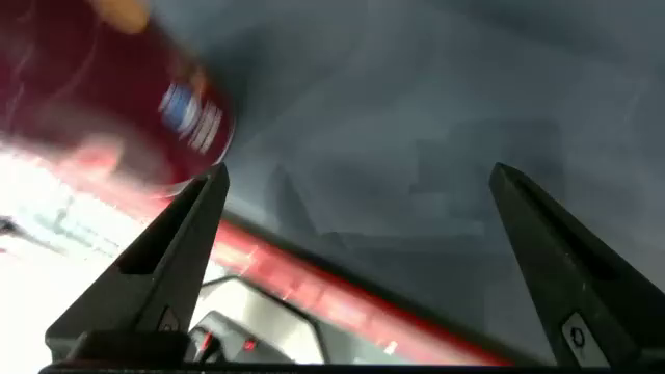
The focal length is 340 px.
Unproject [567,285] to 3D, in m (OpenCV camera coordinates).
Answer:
(0.057, 0.023, 0.084)

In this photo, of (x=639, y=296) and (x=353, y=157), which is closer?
(x=639, y=296)

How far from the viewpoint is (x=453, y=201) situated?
0.503 ft

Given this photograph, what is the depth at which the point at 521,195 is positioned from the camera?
0.346 ft

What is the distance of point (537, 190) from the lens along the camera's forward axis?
0.10 metres

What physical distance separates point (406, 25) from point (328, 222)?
0.11m

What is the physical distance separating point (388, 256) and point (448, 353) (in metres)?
0.05

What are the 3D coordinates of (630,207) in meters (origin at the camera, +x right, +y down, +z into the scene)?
(0.127, 0.007, 0.147)

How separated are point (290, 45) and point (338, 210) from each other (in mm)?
91

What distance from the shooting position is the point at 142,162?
0.13 m

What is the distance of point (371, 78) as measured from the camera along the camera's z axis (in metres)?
0.17

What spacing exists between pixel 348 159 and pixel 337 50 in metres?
0.06

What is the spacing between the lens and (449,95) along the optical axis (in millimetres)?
165

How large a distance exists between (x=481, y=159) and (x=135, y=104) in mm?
140

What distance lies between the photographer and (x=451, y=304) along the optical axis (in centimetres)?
14.3

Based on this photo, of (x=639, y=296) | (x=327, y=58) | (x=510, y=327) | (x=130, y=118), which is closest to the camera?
(x=639, y=296)

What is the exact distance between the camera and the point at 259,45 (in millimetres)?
180

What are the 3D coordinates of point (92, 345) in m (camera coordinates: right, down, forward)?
(-0.045, 0.029, 0.064)

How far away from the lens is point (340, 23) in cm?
17.9

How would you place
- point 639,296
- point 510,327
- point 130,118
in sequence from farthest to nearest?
point 510,327, point 130,118, point 639,296

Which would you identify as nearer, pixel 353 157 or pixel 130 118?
pixel 130 118

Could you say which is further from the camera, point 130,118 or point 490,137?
point 490,137

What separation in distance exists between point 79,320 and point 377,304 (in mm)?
108
